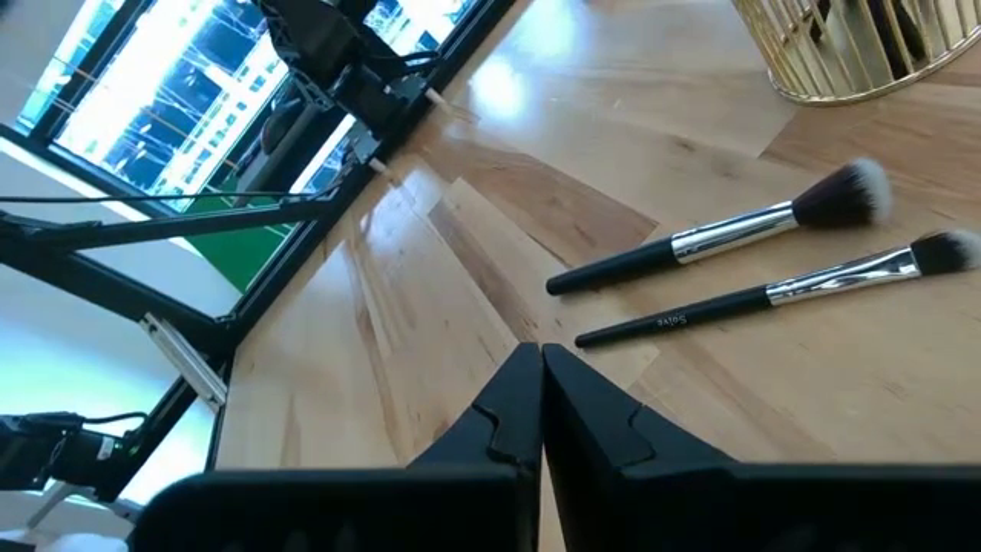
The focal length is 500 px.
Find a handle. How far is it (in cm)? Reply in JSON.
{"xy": [744, 301], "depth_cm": 17.3}
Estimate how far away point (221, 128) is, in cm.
294.7
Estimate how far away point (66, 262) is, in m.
0.524
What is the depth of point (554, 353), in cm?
9.9
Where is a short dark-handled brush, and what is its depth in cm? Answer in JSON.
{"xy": [849, 200], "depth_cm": 15.6}
